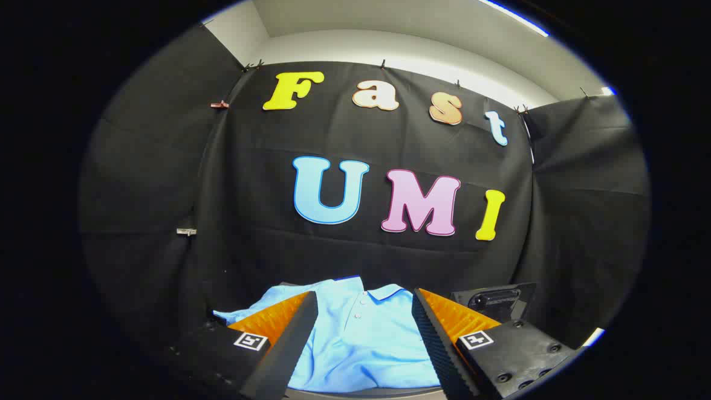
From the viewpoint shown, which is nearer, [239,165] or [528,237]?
[239,165]

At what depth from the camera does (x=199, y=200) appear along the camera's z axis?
764 mm

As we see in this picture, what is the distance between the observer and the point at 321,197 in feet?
2.795

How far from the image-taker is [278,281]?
0.807 meters

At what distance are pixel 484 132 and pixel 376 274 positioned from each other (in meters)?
1.132

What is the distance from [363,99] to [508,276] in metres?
1.505

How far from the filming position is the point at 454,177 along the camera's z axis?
914 mm

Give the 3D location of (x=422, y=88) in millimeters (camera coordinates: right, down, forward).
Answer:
(378, -769, 950)

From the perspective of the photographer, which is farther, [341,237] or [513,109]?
[513,109]

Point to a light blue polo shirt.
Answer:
[363,339]

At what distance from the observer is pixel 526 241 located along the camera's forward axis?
0.934 m

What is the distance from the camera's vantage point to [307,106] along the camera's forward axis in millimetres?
876

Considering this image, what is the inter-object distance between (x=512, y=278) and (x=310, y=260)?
1281mm

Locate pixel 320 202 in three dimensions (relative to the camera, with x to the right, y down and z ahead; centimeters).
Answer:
(-15.1, 1.2, 85.0)

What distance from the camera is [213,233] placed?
0.777 meters

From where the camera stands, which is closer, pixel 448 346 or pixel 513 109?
pixel 448 346

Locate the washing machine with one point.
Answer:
(494, 300)

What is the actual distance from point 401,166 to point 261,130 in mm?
709

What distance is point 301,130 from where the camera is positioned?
2.833 ft
